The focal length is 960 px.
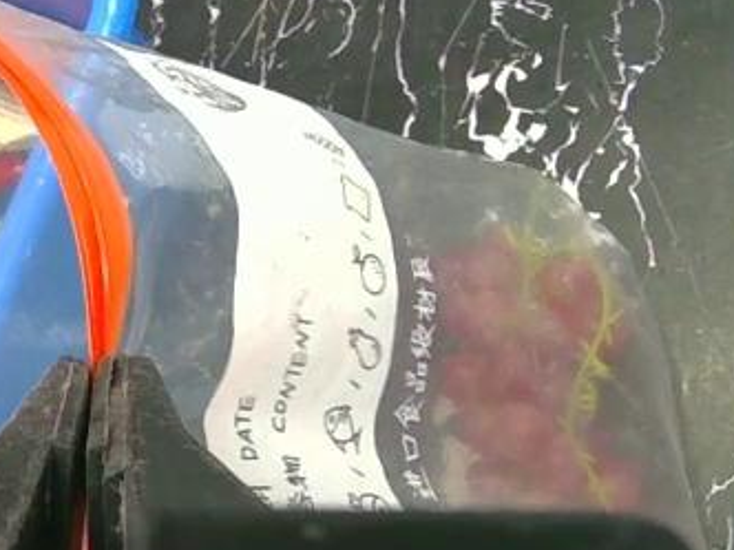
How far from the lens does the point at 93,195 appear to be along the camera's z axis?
15.3cm

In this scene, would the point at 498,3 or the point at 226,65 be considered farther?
the point at 226,65

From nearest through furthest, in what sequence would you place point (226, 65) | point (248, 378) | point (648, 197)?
point (248, 378) → point (648, 197) → point (226, 65)

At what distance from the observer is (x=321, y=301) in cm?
20.1

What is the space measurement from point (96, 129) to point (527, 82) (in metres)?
0.27

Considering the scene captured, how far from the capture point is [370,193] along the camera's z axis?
0.23 metres

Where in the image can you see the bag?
(445, 323)

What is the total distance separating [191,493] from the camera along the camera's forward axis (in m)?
0.09

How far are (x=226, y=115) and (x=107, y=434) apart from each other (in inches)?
3.89

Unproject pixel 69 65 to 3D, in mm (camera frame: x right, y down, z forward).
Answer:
(-57, -41, 179)

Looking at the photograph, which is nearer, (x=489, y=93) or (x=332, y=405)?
(x=332, y=405)

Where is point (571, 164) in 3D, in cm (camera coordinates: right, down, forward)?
(7.6, -4.3, 39.8)

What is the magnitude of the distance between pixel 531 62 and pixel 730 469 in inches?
6.72

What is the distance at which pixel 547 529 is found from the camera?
3.7cm

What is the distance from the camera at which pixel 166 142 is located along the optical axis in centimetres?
17.7

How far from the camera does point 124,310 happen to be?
150 millimetres

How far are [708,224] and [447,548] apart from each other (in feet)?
1.18

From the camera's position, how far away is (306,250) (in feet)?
0.65
